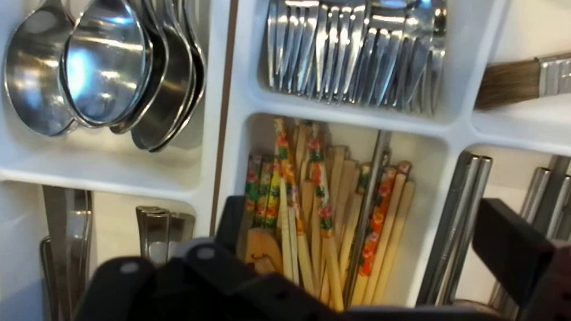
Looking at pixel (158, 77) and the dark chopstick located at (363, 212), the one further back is the dark chopstick located at (363, 212).
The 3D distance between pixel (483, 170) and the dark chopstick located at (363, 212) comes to 8.0 cm.
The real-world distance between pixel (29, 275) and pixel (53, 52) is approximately 15.2 cm.
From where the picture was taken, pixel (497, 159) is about 27.4 cm away.
